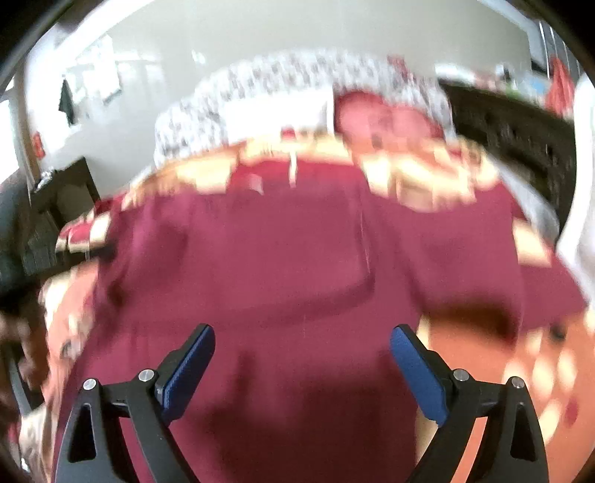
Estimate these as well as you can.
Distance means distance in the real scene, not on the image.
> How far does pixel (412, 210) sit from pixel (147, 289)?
31 centimeters or so.
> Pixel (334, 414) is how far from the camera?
Approximately 12 centimeters.
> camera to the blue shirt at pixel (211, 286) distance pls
I don't see the blue shirt anywhere in the frame.
